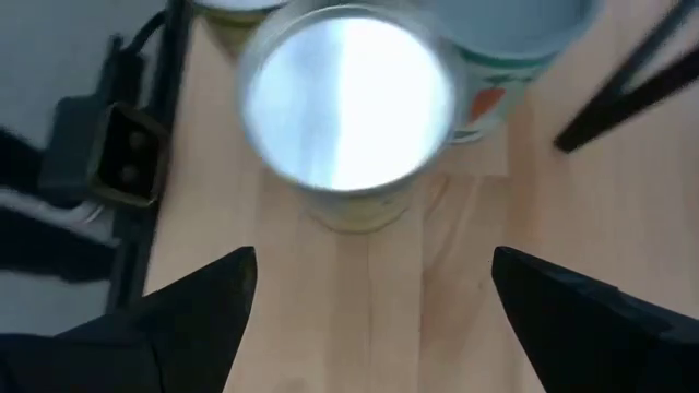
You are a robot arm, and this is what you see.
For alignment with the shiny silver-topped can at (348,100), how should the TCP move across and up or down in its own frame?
1.0 cm left; 4.5 cm up
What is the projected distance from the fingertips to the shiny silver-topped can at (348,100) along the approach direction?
~1.7 cm
